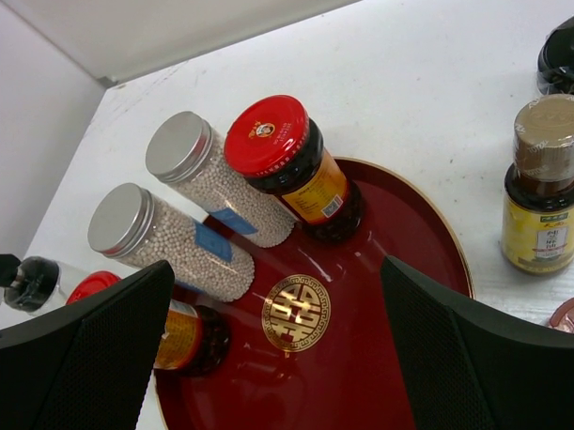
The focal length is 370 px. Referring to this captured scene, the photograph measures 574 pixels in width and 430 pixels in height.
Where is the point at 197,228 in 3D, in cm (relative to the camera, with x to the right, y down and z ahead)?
(-7.6, 1.2, 31.5)

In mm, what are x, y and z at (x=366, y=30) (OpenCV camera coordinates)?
(100, -231, 462)

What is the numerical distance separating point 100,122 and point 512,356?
81.6 cm

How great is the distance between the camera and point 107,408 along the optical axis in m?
0.095

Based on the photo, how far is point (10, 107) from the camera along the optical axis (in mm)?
696

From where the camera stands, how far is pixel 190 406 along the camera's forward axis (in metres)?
0.341

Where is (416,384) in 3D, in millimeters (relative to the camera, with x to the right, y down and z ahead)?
(38, 50, 107)

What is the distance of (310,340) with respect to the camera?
317 mm

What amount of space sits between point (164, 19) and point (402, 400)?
0.676m

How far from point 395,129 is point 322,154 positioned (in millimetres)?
141

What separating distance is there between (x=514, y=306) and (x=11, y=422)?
285 millimetres

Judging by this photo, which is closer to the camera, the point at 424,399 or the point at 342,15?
the point at 424,399

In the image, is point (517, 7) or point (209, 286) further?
point (517, 7)

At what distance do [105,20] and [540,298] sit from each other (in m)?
0.780

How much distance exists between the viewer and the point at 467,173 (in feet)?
1.038

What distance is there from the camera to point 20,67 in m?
0.712

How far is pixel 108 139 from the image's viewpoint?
681mm

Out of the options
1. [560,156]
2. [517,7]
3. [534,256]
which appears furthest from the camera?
[517,7]

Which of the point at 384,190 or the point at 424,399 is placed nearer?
the point at 424,399

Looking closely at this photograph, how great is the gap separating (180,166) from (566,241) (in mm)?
248

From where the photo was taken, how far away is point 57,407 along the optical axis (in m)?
0.075

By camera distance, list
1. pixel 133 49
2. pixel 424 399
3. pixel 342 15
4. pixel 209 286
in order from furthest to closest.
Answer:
1. pixel 133 49
2. pixel 342 15
3. pixel 209 286
4. pixel 424 399

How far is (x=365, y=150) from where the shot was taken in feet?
1.246
